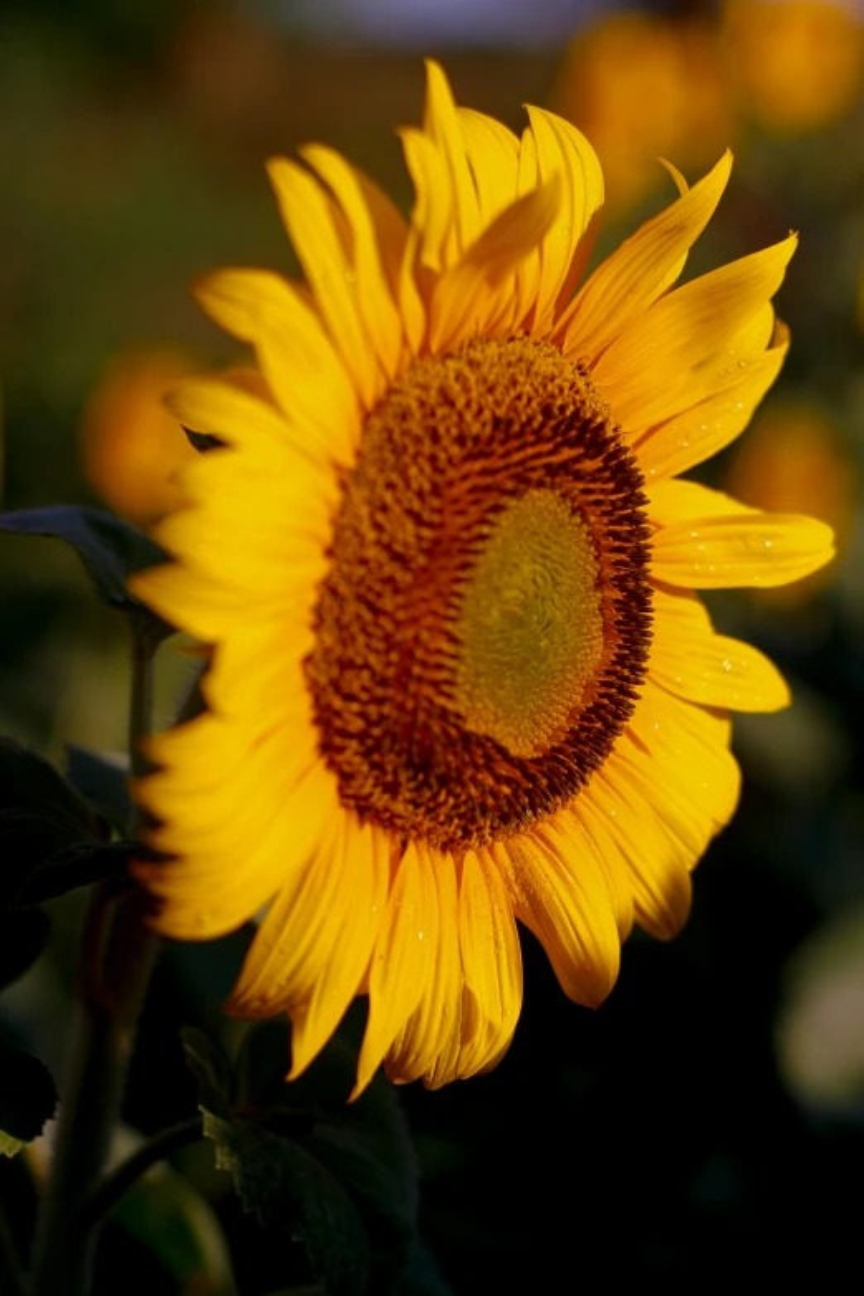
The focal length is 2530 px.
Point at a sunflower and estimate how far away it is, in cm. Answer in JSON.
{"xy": [465, 593], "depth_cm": 47.4}
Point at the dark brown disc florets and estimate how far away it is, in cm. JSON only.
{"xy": [480, 596], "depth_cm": 47.6}
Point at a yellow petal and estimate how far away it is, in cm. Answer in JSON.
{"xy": [399, 959], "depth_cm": 47.5}
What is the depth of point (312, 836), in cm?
46.0
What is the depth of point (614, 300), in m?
0.500
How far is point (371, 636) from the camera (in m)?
0.461
